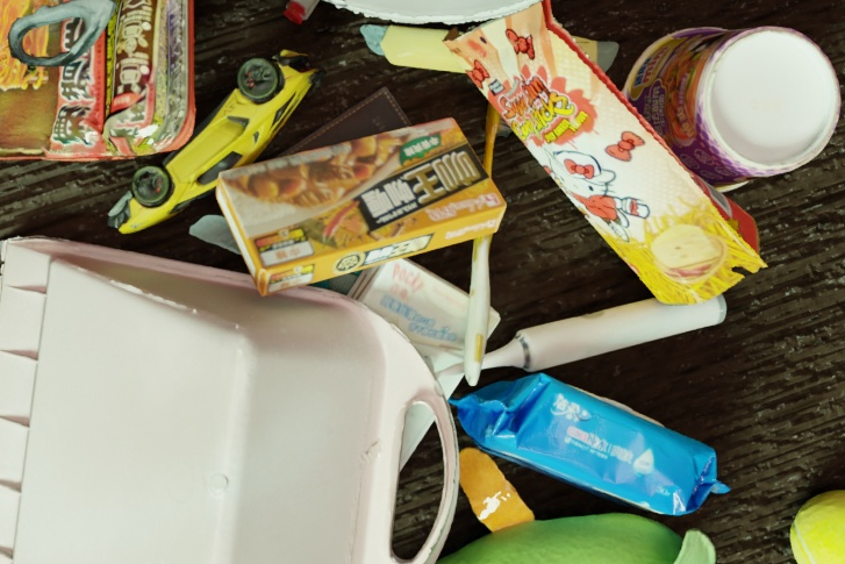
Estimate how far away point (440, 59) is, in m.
0.667
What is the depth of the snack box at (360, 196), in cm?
61.6
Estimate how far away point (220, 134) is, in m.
0.614
